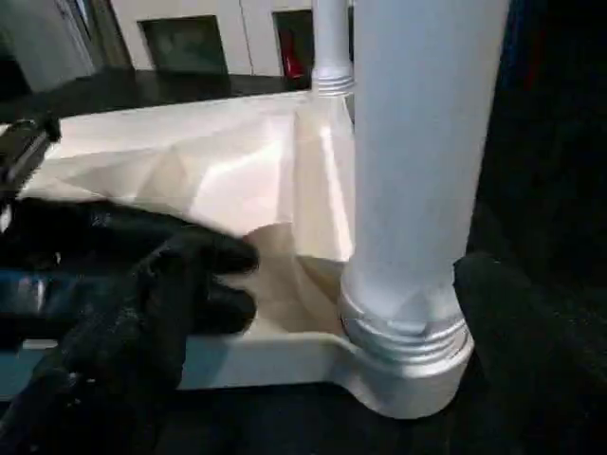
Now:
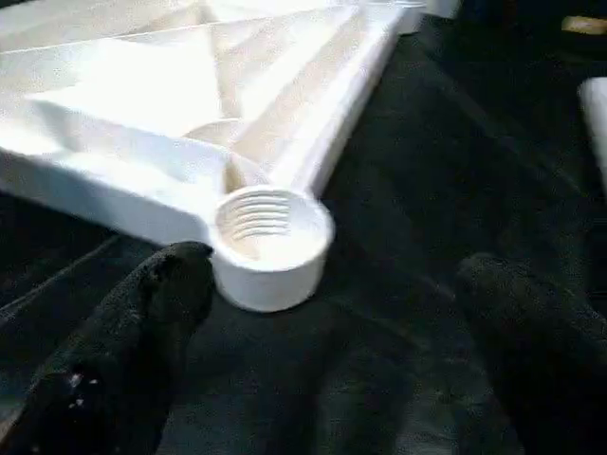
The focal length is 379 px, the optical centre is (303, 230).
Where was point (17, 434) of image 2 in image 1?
on the gripper
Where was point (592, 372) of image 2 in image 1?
on the gripper
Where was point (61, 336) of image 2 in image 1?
out of view
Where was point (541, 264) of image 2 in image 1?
out of view
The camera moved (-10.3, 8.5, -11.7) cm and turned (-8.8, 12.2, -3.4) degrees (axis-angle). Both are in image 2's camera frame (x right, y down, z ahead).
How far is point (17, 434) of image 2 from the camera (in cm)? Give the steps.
In image 1: it moves with the camera, so can't triangulate
Depth by eye ≈ 5.0 cm
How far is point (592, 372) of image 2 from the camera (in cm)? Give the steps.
In image 1: it moves with the camera, so can't triangulate
Depth by eye ≈ 5.9 cm
